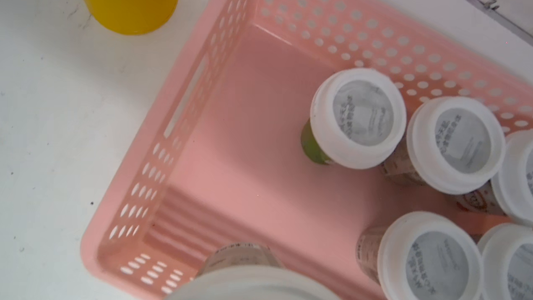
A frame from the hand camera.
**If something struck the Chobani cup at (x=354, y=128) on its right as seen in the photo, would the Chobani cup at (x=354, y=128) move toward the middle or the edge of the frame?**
The middle.

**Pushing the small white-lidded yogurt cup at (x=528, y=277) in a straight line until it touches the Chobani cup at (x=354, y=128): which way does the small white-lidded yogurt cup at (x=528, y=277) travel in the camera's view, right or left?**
Left.

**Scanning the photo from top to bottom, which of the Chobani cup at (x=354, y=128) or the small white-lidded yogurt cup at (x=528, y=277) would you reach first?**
The Chobani cup.

